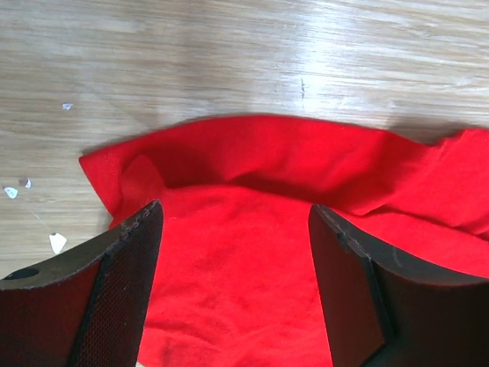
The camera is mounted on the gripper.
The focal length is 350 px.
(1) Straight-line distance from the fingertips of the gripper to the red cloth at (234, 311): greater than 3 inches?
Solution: Yep
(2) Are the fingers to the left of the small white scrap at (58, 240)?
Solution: Nope
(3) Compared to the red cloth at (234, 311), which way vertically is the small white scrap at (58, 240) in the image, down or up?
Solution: Up
